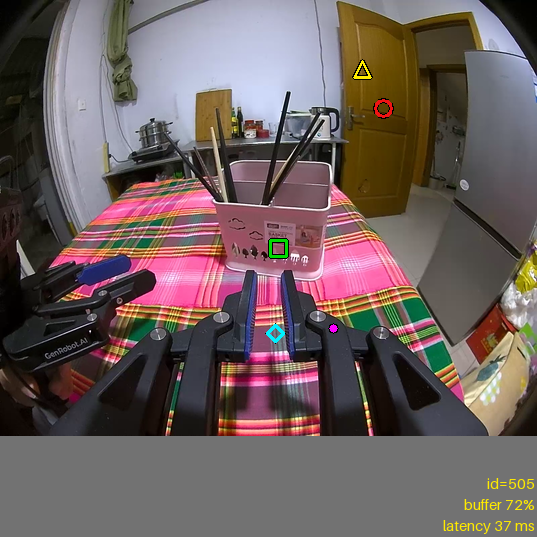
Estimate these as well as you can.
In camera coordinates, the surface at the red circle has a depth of 126 centimeters.
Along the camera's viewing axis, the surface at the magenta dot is 7 centimeters out.
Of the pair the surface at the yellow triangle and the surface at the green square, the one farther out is the surface at the yellow triangle.
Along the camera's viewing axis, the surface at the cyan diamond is 21 centimeters out.
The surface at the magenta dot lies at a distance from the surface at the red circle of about 178 centimeters.
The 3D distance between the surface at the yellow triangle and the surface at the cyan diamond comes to 172 centimeters.
